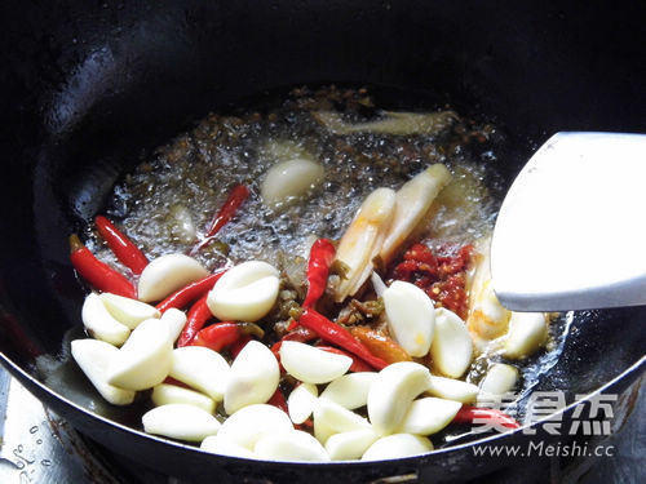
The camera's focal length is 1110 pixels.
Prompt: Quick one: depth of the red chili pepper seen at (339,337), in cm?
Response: 40.5cm, roughly.

